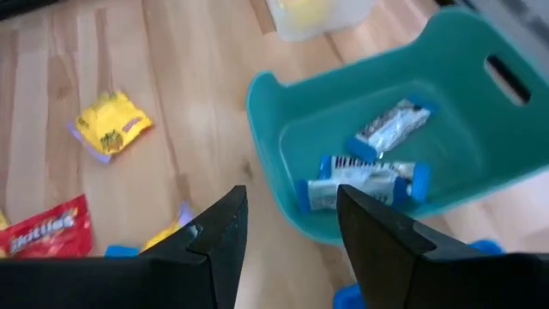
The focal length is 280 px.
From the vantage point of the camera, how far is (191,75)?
33.4 cm

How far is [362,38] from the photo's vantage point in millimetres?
325

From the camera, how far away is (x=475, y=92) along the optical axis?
24.2 cm

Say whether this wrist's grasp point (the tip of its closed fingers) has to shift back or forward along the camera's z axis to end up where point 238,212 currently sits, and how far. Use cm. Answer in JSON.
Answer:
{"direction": "back", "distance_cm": 2.5}

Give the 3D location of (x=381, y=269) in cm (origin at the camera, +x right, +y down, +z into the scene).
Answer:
(2.9, 3.1, 7.5)

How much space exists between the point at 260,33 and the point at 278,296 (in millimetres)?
292

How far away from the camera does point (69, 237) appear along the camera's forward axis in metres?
0.26

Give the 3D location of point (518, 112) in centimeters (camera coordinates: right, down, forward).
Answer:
(18.6, -3.2, 21.0)

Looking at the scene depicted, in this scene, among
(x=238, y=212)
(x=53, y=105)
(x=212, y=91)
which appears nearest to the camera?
(x=238, y=212)

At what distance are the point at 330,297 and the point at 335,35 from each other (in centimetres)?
28.0

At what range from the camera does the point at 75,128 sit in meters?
0.32

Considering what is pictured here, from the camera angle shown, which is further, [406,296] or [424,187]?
[424,187]

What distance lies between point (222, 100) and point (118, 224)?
0.17 m

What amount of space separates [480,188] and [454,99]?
0.11 metres

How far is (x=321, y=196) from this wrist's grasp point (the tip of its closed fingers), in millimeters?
134

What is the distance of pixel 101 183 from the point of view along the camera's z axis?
0.956 ft

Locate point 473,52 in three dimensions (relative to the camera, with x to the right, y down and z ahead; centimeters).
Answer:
(16.8, -8.5, 23.2)

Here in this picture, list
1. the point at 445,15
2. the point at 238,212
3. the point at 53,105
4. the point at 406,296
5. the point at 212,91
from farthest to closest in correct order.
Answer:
1. the point at 53,105
2. the point at 212,91
3. the point at 445,15
4. the point at 238,212
5. the point at 406,296

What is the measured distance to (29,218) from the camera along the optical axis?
0.919 ft

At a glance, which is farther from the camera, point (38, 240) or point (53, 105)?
point (53, 105)

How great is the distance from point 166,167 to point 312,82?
170mm

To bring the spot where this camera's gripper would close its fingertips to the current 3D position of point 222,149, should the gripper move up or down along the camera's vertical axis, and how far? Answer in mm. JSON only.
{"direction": "up", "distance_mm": 23}

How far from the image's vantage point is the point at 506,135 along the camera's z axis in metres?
0.22

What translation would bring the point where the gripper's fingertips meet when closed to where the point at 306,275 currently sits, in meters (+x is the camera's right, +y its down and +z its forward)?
(0.017, 0.084, 0.124)

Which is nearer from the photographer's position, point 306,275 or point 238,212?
point 238,212

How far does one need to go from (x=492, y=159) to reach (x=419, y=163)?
0.06 metres

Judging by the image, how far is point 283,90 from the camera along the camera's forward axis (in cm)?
24.8
